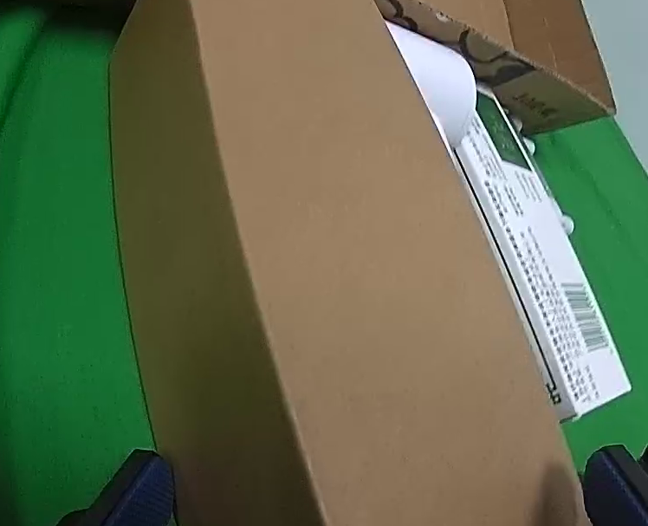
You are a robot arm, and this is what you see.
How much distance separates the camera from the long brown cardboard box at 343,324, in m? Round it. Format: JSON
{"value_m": 0.10}
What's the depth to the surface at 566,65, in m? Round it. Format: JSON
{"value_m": 0.37}
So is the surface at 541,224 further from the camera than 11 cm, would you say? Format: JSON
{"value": true}
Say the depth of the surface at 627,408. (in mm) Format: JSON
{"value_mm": 313}
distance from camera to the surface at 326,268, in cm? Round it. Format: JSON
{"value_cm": 11}
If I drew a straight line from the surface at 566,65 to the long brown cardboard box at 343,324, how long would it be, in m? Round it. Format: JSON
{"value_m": 0.37}
